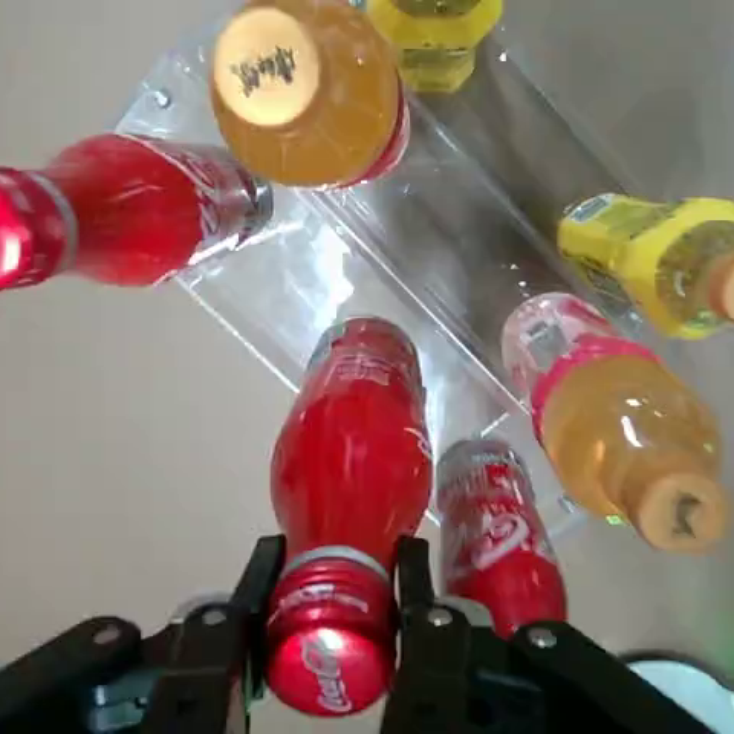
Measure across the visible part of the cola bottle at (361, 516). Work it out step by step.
Real span: about 4.1 cm
Edges: (276, 514), (421, 519)
Span in pixels = sqrt((421 - 276)^2 + (519 - 514)^2) = 145 px
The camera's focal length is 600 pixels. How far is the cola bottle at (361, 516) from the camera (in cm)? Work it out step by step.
Depth = focal length * real span / span in pixels = 600 * 4.1 / 145 = 17.0 cm
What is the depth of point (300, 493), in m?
0.16
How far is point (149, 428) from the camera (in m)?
0.52
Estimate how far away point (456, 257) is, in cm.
45.6
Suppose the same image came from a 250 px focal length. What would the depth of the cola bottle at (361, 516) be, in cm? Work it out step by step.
Depth = focal length * real span / span in pixels = 250 * 4.1 / 145 = 7.1 cm
